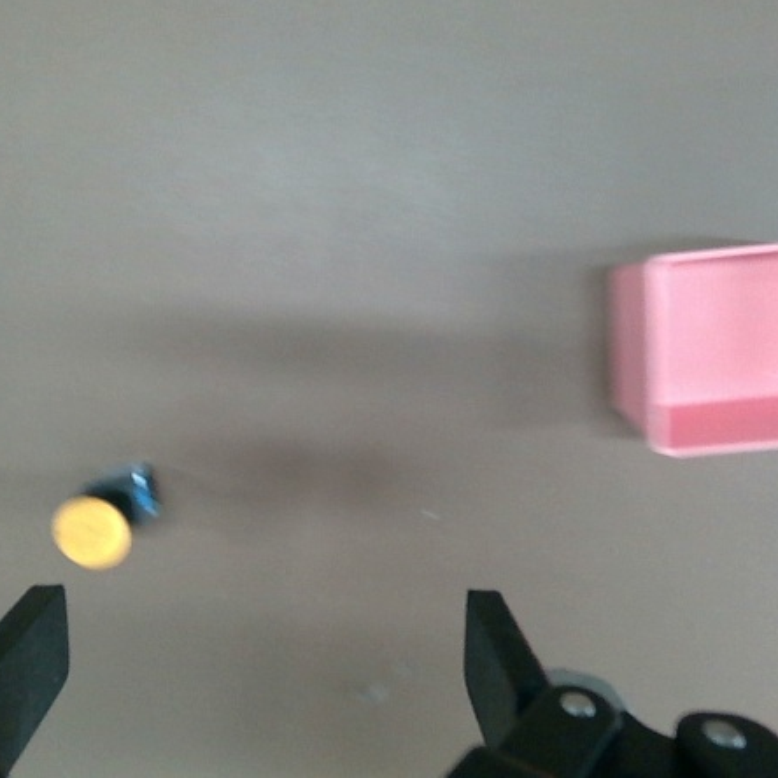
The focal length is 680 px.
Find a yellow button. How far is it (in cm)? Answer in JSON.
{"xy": [90, 528], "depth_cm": 37.1}
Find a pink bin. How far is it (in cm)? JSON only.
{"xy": [743, 344], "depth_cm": 42.3}
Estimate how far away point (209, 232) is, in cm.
42.1
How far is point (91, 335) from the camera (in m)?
0.43
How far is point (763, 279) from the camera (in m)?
0.42
